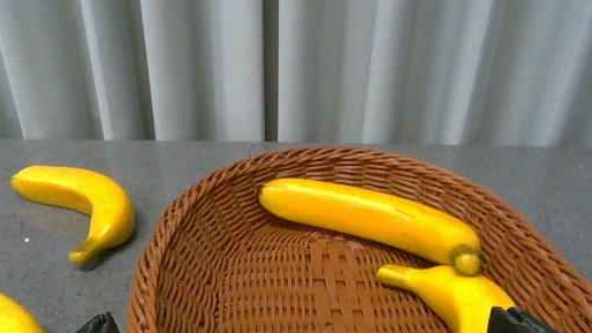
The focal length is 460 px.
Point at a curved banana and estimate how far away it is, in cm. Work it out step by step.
Pixel: (403, 224)
Endpoints: (265, 184), (479, 249)
Size in pixels = sqrt((479 - 265)^2 + (249 - 184)^2) = 224 px
Actual size: about 17.6 cm
Depth = focal length * actual size / size in pixels = 460 * 17.6 / 224 = 36.1 cm
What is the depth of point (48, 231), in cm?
44.1
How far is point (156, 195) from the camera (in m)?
0.505
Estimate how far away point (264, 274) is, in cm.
35.7
